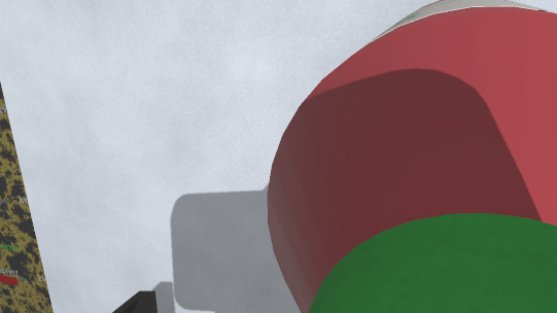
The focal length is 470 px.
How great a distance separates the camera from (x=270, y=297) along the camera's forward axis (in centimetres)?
18.5

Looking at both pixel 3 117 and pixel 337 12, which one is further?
pixel 3 117

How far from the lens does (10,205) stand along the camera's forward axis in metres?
1.39

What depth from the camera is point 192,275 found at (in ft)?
0.64

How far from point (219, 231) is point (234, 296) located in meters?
0.03

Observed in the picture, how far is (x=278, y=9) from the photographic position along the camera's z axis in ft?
0.49

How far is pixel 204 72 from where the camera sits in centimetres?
16.3

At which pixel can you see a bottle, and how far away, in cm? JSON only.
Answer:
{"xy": [437, 154], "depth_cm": 4.3}

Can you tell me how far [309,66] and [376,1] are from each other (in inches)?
1.08

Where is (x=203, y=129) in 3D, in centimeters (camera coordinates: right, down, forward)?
(-2.7, -1.0, 17.1)

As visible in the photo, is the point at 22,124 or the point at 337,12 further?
the point at 22,124

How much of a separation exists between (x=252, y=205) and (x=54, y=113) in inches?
3.59

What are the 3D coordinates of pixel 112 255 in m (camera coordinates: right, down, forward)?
(-0.073, 0.044, 0.206)

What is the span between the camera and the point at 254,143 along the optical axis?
0.17 m

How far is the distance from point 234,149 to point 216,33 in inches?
1.59

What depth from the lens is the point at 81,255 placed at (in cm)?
21.2

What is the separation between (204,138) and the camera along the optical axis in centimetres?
17.2
